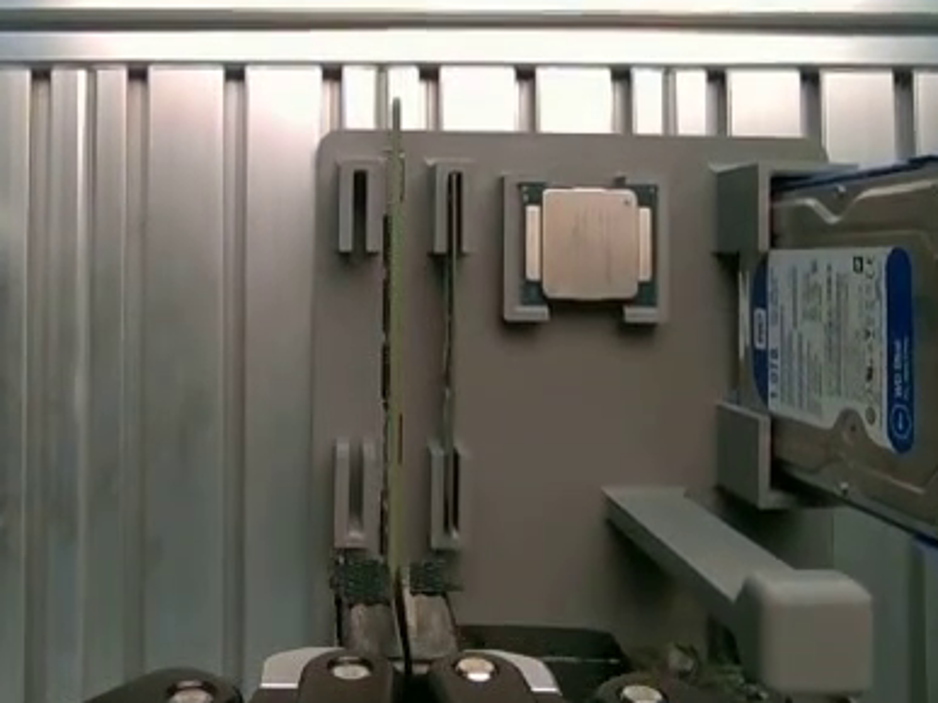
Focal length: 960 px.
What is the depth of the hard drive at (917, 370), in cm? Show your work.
True span ≈ 10.3 cm
Endpoints: (917, 163), (917, 534)
Span in the image = 534 - 163 = 371 px
Depth = focal length · true span / span in the image = 960 · 10.3 / 371 = 26.7 cm
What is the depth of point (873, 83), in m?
0.397
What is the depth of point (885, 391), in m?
0.278
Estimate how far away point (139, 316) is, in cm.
38.7
